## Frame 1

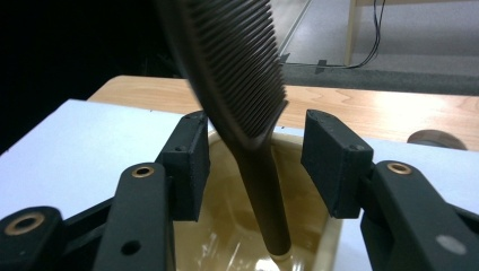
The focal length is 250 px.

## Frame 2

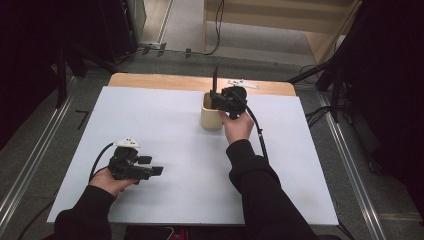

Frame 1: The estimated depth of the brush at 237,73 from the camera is 87 mm.
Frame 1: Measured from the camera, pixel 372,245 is 73 mm away.
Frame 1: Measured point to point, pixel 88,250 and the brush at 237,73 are 68 mm apart.
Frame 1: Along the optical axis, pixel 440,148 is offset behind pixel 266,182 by 112 mm.
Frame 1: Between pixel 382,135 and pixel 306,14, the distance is 2077 mm.
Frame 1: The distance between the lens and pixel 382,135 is 269 mm.
